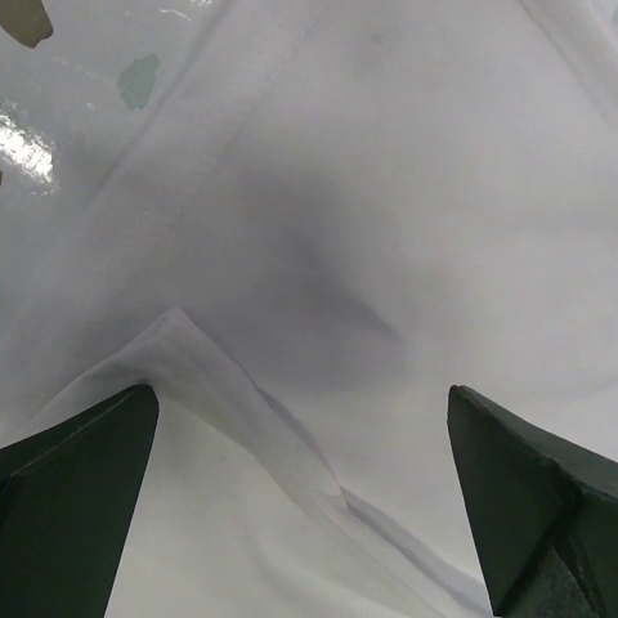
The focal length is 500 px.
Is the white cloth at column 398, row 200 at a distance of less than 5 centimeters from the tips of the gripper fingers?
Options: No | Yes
No
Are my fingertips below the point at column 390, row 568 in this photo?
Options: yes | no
no
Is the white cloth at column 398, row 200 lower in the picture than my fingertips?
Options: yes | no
no
